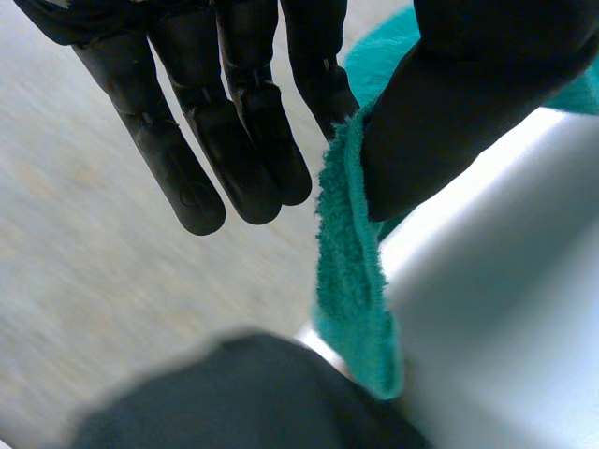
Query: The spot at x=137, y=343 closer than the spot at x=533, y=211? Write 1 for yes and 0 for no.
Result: 0
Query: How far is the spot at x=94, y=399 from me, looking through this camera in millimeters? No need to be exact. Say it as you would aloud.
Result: five hundred seventeen millimetres
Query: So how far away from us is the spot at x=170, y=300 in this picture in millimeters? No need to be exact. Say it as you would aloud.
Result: five hundred forty-four millimetres
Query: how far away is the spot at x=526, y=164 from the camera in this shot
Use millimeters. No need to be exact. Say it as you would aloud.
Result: four hundred fifty-two millimetres
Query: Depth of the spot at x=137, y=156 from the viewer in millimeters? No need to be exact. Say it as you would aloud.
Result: five hundred forty millimetres
